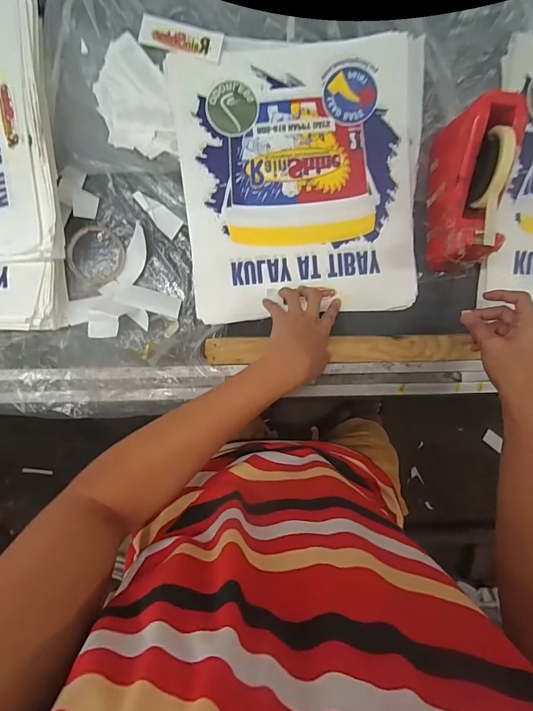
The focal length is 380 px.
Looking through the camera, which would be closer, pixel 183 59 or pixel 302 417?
pixel 183 59

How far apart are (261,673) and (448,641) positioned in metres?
0.14

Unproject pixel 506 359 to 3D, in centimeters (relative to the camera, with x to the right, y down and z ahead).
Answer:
(28.4, 0.4, 44.6)

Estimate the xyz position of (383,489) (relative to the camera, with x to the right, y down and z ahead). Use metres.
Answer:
(0.177, 0.204, 0.572)

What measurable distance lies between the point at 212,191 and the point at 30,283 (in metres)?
0.29

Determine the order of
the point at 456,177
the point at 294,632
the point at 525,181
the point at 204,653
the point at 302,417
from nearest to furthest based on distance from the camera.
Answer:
the point at 204,653
the point at 294,632
the point at 456,177
the point at 525,181
the point at 302,417

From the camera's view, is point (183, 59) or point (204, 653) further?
point (183, 59)

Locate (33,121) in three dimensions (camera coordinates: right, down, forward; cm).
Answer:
(-29.6, -29.7, 47.8)

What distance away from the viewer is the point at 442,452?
56.40 inches

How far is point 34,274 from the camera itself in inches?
20.69

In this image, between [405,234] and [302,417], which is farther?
[302,417]

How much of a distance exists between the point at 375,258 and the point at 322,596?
1.470 feet

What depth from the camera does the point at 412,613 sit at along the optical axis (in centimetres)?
26.9

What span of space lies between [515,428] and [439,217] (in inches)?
11.86

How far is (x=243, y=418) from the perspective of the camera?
1.301 ft

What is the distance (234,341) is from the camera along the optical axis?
55.9 centimetres

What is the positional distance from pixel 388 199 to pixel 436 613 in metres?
0.50

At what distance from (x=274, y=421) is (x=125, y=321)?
89.1 cm

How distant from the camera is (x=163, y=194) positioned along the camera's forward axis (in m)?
0.56

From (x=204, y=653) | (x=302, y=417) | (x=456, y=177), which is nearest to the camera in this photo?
(x=204, y=653)

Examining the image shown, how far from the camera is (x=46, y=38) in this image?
0.51 m

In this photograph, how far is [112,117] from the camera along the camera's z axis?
21.10 inches

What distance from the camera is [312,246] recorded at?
1.841ft
